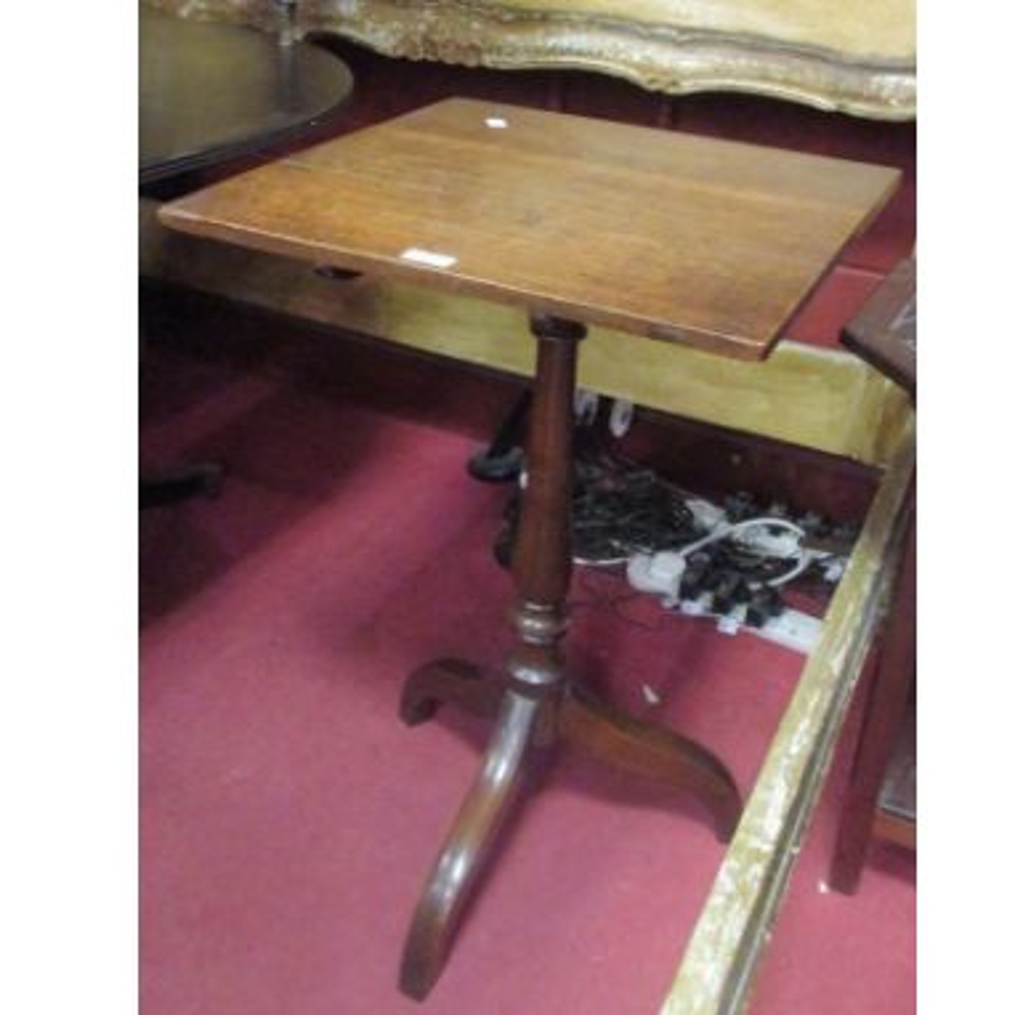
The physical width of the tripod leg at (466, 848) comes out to 0.04 m.
